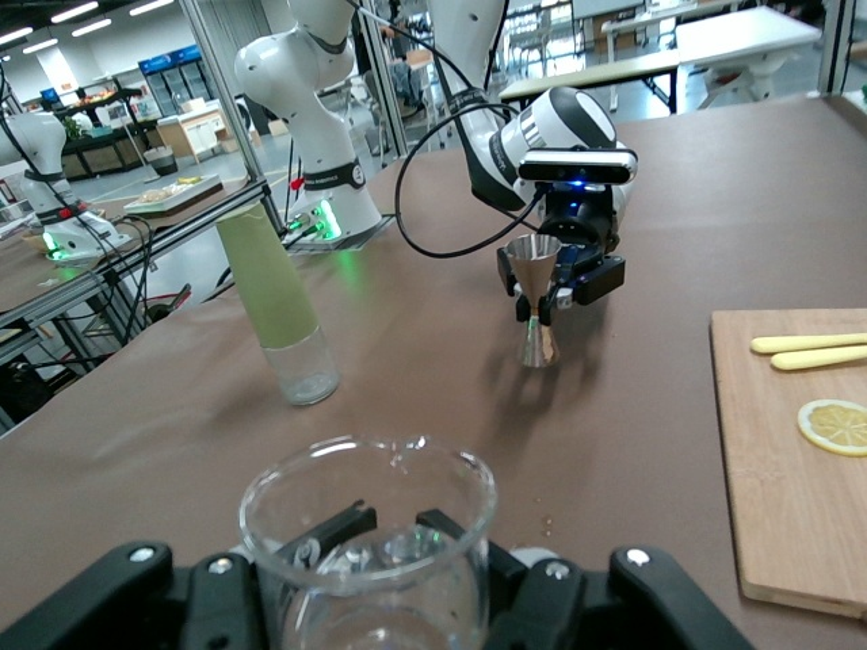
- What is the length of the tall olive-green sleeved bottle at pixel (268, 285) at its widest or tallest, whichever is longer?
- 23.4 cm
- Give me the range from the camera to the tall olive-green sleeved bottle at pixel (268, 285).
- 55.4 cm
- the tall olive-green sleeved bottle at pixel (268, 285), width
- 6.4 cm
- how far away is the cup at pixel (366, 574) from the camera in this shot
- 10.4 cm
